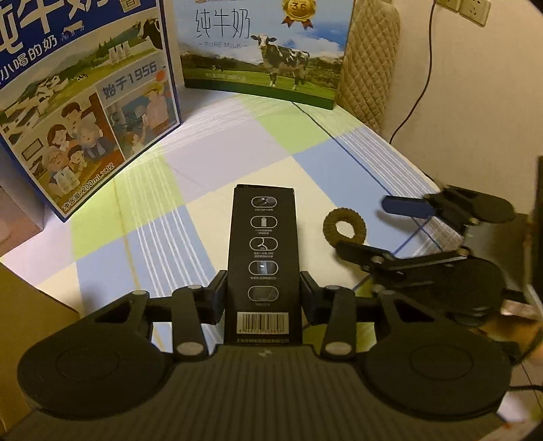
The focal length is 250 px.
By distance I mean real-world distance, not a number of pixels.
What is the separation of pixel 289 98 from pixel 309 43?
0.347ft

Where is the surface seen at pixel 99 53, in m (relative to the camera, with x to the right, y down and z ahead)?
(-0.170, -0.165, 0.178)

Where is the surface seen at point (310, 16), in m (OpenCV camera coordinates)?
(0.061, -0.270, 0.264)

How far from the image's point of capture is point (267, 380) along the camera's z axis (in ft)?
0.163

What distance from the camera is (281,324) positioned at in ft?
0.411

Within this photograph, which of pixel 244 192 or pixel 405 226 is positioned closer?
pixel 244 192

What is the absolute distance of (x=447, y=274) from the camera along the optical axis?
12.7 centimetres

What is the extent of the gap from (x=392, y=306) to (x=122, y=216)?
27.7 cm

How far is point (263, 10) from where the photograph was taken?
0.271m

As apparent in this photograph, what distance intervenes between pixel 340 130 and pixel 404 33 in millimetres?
588

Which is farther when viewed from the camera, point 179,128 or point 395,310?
point 179,128

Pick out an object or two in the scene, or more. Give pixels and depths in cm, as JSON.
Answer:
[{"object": "long black box", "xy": [264, 251], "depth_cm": 14.9}]

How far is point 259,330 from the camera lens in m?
0.123

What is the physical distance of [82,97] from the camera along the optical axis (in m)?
0.193

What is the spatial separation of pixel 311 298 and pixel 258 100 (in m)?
0.360

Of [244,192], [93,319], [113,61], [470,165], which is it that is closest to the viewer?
[93,319]

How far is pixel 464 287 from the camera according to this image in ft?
0.366

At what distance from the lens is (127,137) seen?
27.8 centimetres
